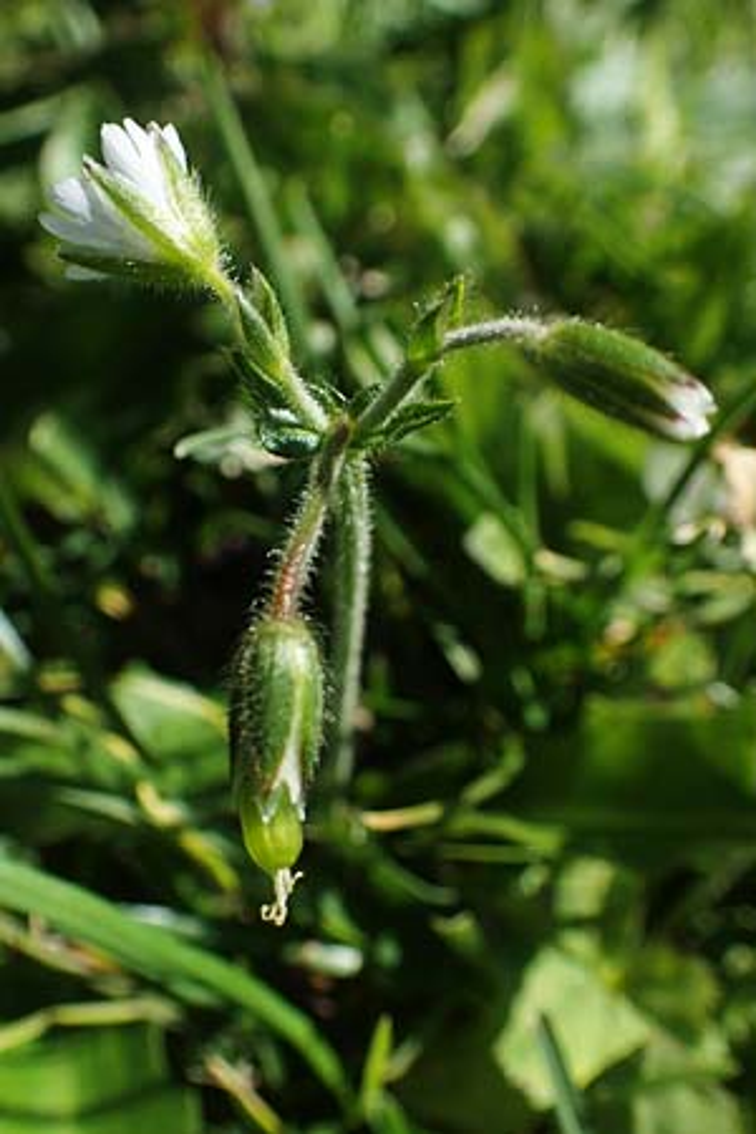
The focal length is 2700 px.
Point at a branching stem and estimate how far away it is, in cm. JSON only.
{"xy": [308, 525], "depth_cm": 8.6}
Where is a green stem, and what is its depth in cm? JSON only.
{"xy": [349, 613], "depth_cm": 9.5}
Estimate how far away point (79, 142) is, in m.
0.13
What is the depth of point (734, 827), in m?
0.10
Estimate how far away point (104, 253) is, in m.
0.09
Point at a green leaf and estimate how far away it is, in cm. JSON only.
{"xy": [573, 1019], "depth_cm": 10.4}
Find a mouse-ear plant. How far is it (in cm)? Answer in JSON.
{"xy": [336, 459], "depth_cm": 8.6}
